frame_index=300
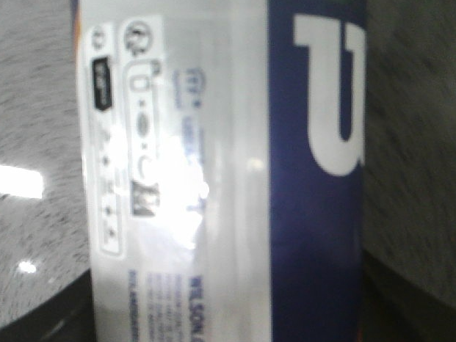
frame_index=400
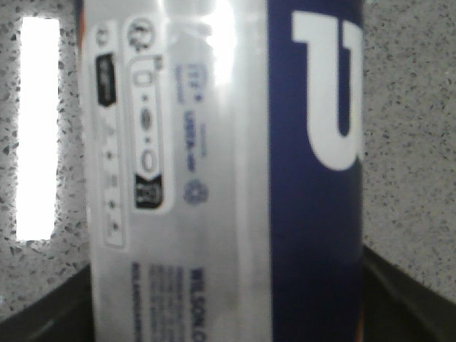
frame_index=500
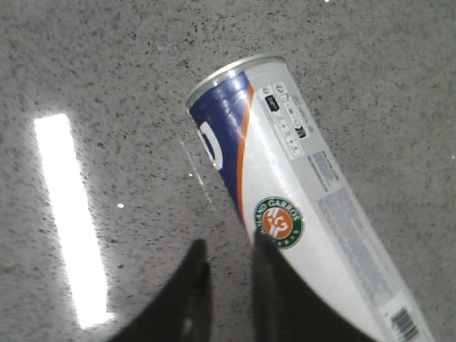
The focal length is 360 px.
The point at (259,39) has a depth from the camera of 0.304 m.
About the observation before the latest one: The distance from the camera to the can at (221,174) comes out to 0.065 m.
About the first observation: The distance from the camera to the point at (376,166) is 0.155 m.
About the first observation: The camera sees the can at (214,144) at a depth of 0.057 m.
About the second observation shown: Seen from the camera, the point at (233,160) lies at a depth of 0.065 m.
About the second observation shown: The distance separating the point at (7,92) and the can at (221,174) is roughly 0.117 m.
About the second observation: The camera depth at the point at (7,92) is 0.140 m.
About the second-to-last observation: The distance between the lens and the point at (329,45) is 0.070 m.
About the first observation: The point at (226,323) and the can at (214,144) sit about 0.030 m from each other.
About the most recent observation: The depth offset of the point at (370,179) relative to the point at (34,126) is 0.046 m.
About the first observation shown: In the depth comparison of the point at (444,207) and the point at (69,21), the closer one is the point at (444,207).
